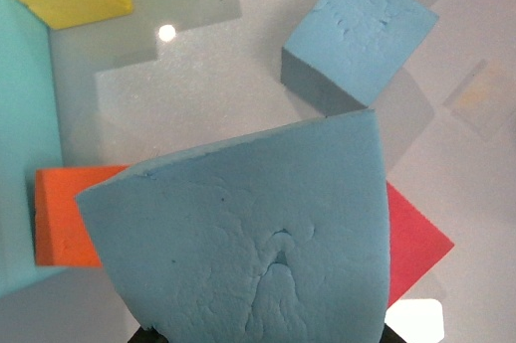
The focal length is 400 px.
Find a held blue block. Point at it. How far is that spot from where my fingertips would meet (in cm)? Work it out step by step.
Where the fingertips would meet: pixel (253, 309), depth: about 10.2 cm
Held blue block: pixel (243, 290), depth: about 8.2 cm
Ahead = object depth - fingertip depth = 8.2 - 10.2 = -2.0 cm
Right of the fingertips: about -0.4 cm
Down from the fingertips: about -0.8 cm
Straight-line distance = sqrt(ahead^2 + right^2 + down^2) = sqrt((-2.0)^2 + (-0.4)^2 + (-0.8)^2) = 2.2 cm
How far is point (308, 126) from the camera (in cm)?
7.5
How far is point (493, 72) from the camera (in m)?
0.262
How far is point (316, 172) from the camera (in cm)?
7.7
